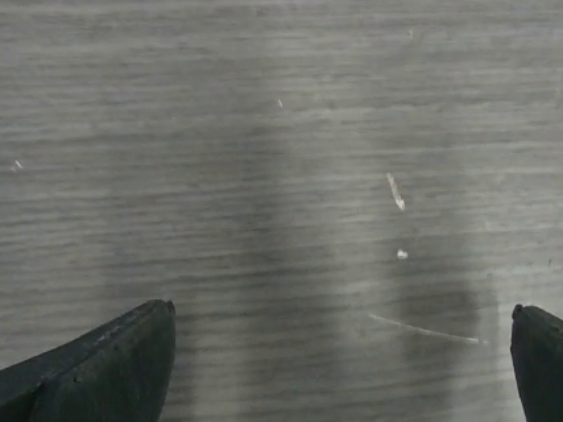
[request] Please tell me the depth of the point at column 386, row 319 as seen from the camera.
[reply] 15.7 centimeters
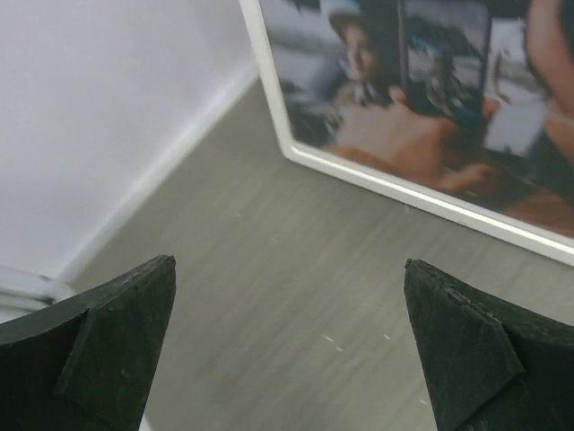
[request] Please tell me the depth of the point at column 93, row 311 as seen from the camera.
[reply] 9.1 centimeters
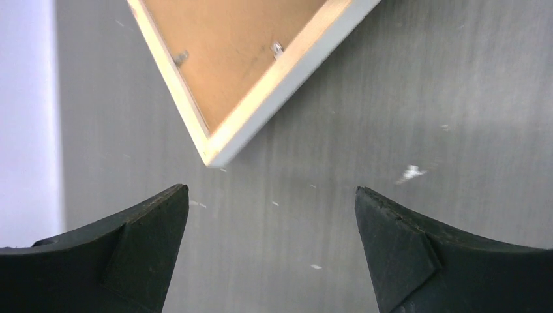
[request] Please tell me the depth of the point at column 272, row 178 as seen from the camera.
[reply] 27.3 centimeters
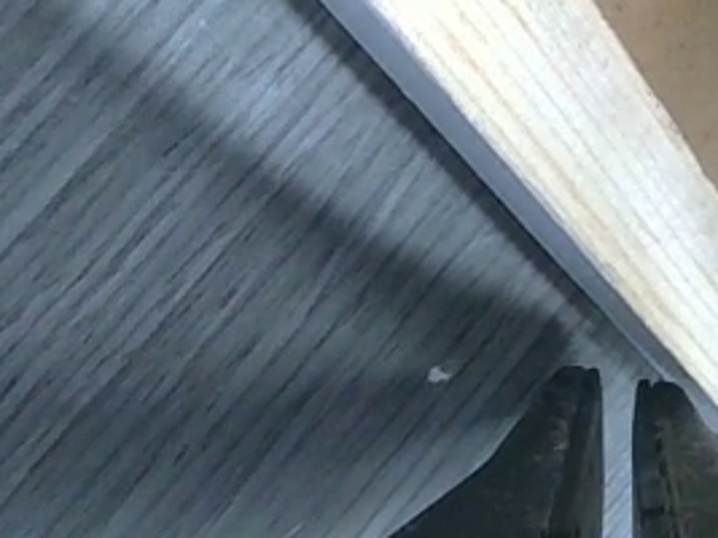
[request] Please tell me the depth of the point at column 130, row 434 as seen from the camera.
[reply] 12.3 centimeters
